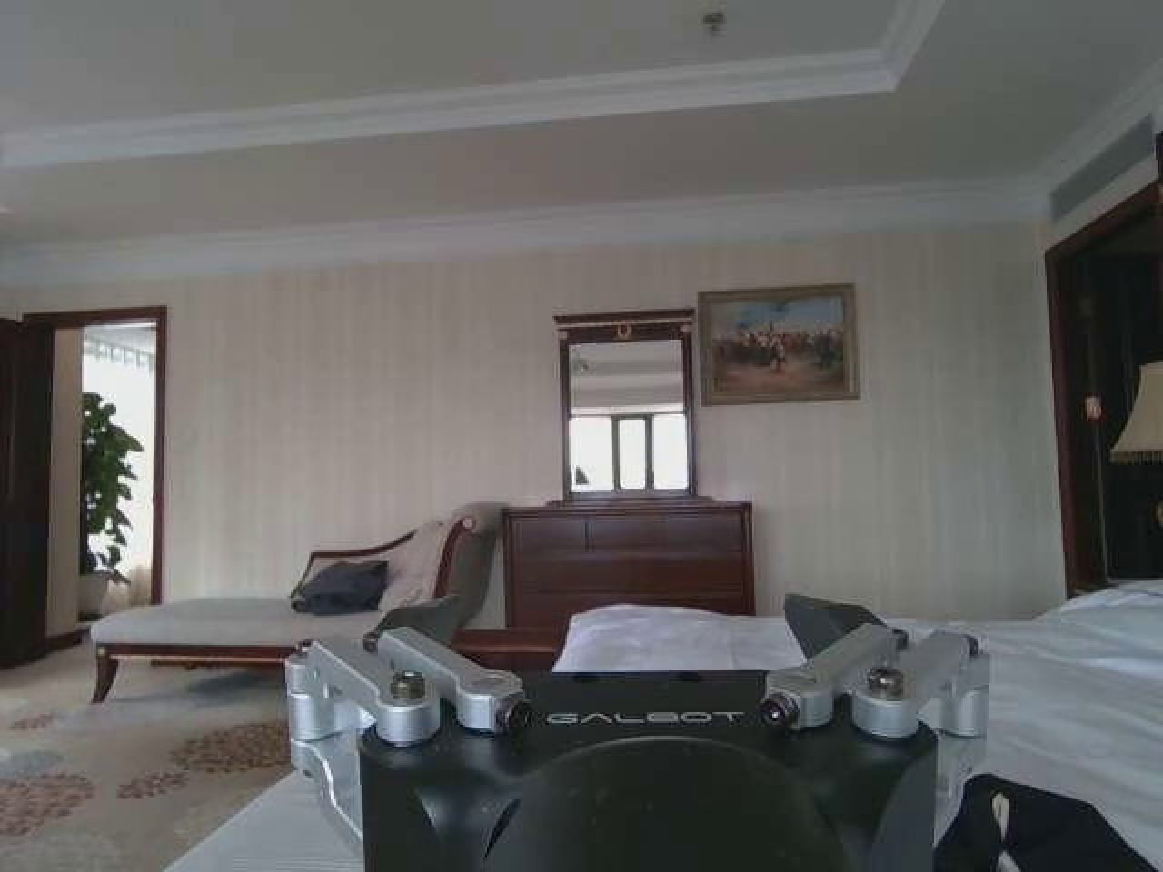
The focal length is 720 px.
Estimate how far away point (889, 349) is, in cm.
369.7
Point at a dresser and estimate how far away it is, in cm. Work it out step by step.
Location: (629, 562)
Edges: (506, 568), (751, 558)
Size in the image = √((751 - 506)² + (568 - 558)²) = 245 px
True size ≈ 113.7 cm
Depth = focal length · true size / size in the image = 720 · 113.7 / 245 = 334.1 cm
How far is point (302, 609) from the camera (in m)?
3.410
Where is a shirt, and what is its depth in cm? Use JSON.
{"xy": [1027, 827], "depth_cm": 56.5}
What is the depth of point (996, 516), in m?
3.577
